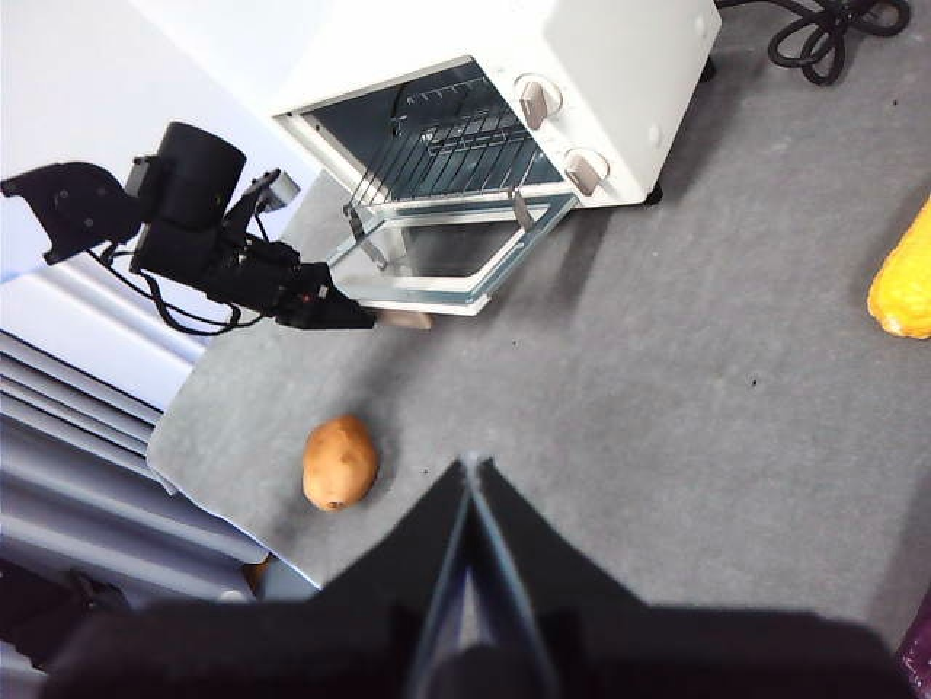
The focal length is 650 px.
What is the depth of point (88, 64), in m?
1.29
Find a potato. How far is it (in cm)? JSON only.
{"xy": [341, 463], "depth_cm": 56.3}
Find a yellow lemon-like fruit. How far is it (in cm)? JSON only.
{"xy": [901, 275], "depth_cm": 36.7}
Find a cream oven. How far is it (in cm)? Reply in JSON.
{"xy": [584, 57], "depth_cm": 45.8}
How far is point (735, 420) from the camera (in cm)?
42.7
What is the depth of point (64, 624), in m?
0.47
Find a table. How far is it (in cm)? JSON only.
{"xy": [698, 407], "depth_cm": 44.6}
